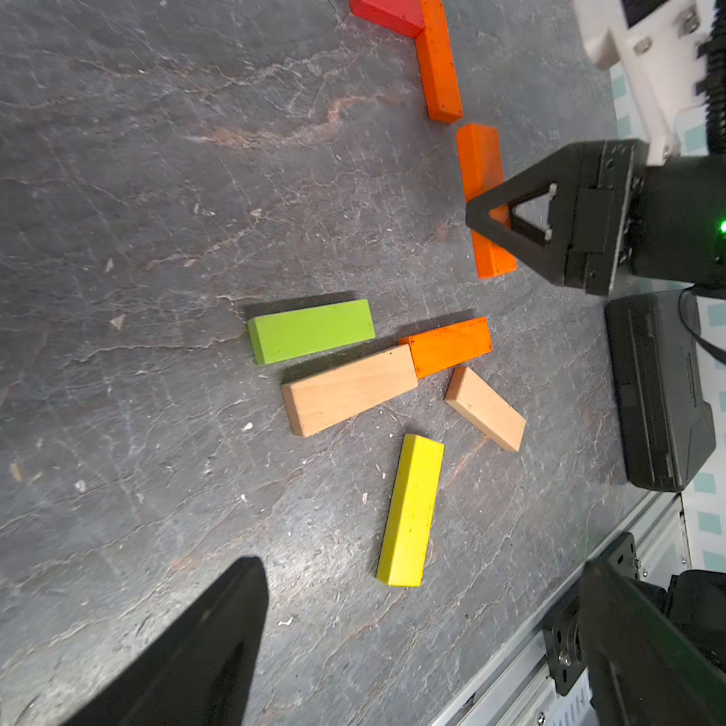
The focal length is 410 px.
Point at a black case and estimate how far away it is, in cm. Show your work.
Location: (666, 414)
Opposite edges: (648, 294), (676, 491)
Size in the image = √((676 − 648)² + (491 − 294)²) = 199 px
Actual size ≈ 22.5 cm
Distance from the camera = focal length × actual size / size in the image = 410 × 22.5 / 199 = 46.4 cm
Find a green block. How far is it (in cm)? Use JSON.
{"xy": [295, 334], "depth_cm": 22.8}
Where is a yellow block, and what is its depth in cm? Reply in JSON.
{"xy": [420, 462], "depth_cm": 28.1}
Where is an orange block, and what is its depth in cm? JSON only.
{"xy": [448, 346], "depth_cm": 30.9}
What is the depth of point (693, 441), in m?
0.526
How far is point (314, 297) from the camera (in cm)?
25.1
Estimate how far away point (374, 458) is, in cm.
27.1
